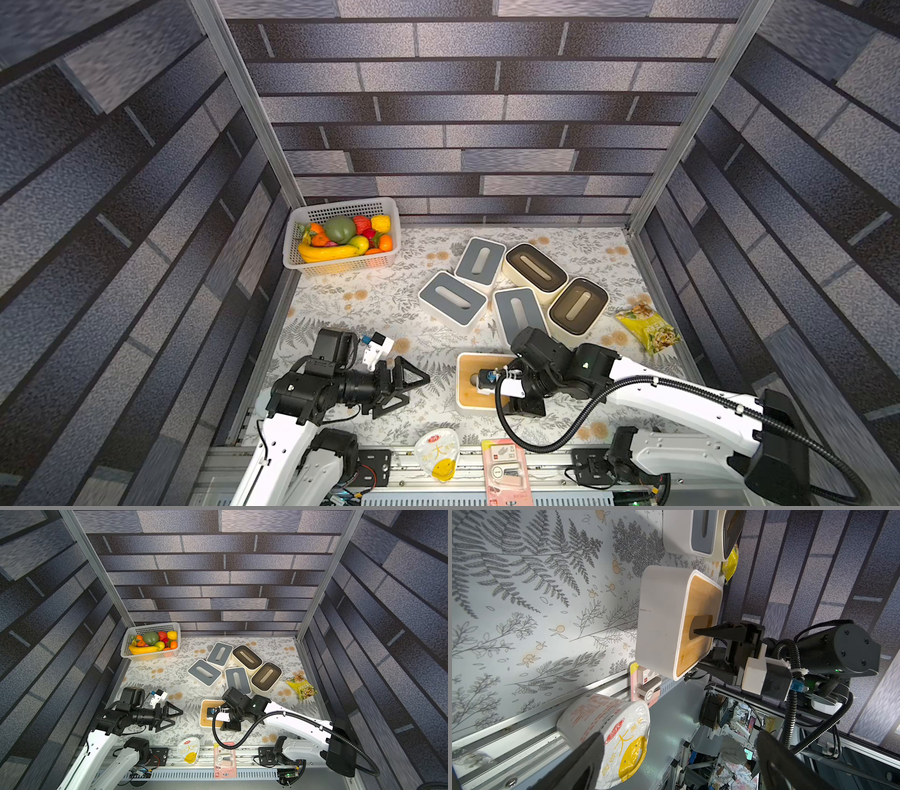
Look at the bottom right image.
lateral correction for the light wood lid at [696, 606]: Right.
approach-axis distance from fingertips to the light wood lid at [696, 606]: 143 millimetres.
